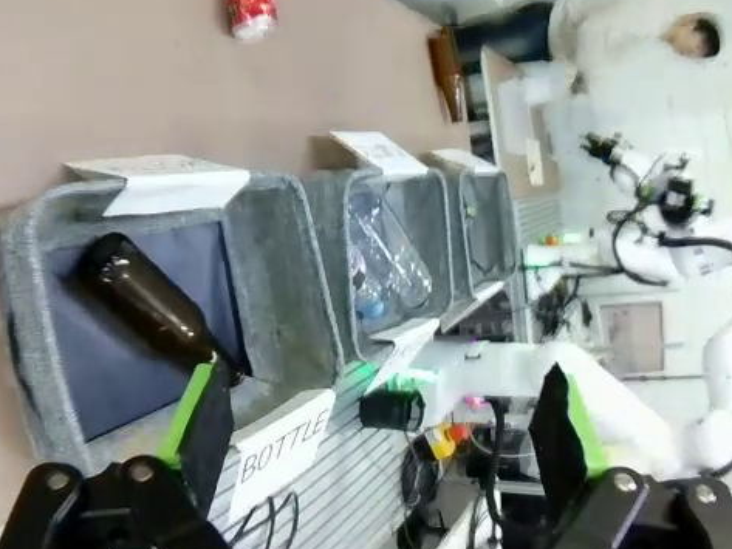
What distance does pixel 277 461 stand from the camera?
1.586ft

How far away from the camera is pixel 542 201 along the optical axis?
254.1 cm

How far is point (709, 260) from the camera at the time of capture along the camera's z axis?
3.290 feet

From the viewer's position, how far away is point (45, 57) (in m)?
0.390

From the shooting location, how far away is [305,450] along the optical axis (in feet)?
1.725

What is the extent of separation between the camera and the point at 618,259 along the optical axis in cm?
203.0

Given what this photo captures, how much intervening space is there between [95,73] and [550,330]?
232.9cm

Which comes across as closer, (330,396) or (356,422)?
(330,396)

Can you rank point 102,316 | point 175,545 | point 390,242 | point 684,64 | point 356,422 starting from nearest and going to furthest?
point 175,545, point 102,316, point 390,242, point 356,422, point 684,64

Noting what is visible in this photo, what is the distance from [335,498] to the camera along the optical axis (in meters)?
0.958

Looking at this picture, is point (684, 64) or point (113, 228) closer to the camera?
point (113, 228)

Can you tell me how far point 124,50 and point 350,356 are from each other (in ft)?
1.321

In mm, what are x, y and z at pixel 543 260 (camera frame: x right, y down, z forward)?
(705, -50, 2149)

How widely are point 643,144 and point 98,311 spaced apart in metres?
3.611

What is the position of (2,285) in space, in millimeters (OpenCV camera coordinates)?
(-264, 11, 349)

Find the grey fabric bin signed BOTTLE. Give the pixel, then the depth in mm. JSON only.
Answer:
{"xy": [27, 314], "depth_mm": 329}

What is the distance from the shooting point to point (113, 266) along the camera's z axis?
398 millimetres

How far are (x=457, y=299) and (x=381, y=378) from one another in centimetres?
25.2
